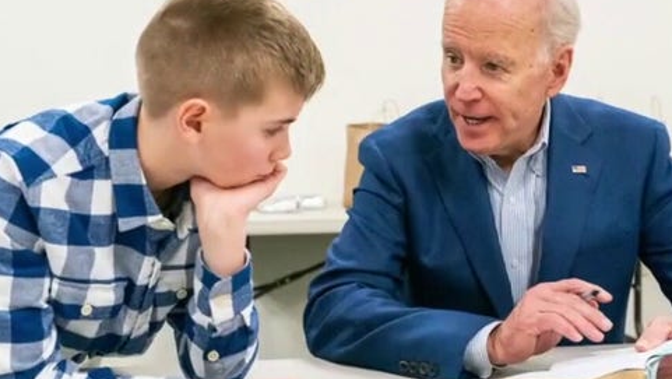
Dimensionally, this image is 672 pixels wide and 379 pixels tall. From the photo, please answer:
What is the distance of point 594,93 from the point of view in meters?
3.50

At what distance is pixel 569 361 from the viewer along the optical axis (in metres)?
1.35

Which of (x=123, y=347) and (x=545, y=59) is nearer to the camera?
(x=123, y=347)

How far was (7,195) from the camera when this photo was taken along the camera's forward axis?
40.5 inches

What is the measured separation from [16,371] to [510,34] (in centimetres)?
98

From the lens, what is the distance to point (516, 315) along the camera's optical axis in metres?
1.25

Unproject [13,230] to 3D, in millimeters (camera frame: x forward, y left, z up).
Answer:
(1033, 376, -47)

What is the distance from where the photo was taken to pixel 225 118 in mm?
1099

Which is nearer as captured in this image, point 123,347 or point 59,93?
point 123,347

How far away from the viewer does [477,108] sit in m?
1.57

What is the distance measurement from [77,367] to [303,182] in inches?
88.8

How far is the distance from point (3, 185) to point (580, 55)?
2846 millimetres

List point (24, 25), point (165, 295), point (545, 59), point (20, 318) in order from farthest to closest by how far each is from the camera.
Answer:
point (24, 25), point (545, 59), point (165, 295), point (20, 318)

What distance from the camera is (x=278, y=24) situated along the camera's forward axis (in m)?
1.12

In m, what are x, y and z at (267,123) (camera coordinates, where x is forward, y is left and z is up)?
(1.10, 0.08, 0.08)

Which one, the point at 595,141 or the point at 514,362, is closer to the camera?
the point at 514,362

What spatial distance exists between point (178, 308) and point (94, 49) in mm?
2150

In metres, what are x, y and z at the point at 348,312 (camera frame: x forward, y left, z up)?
(1.42, -0.02, -0.20)

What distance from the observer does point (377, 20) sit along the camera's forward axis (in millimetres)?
3342

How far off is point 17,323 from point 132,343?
0.26 m

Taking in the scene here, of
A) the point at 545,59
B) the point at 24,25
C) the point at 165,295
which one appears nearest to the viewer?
the point at 165,295

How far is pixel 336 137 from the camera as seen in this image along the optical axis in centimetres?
336

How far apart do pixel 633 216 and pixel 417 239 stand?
393 millimetres
